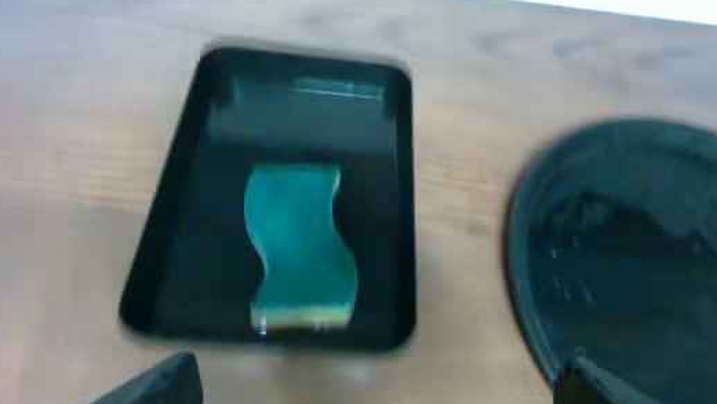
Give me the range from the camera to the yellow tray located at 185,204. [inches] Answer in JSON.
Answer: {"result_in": null}
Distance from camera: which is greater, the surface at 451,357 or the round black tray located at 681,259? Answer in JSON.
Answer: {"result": "round black tray located at 681,259"}
